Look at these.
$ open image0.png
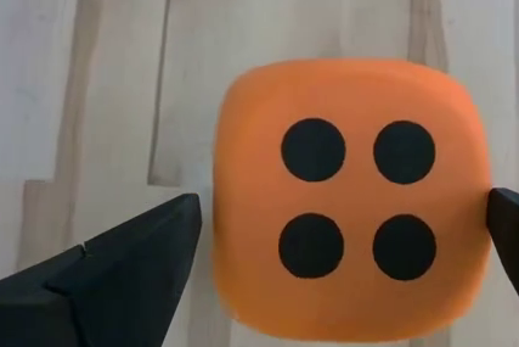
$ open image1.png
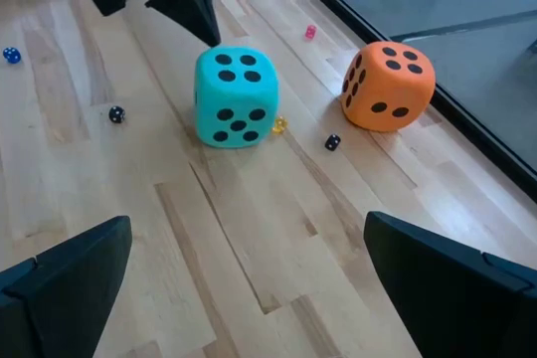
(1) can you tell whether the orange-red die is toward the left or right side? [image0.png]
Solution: right
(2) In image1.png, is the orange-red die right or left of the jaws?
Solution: right
